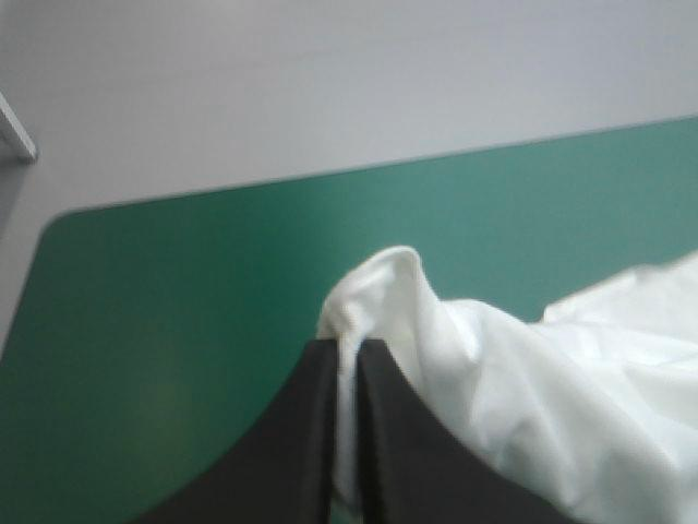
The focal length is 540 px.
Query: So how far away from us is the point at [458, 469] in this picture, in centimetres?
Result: Estimated at 6.9cm.
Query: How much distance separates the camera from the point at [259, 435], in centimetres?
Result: The camera is 7.9cm from the point at [259, 435].
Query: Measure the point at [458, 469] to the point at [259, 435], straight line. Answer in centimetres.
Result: Close to 2.9cm.
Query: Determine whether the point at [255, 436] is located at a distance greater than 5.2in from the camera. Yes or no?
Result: No.
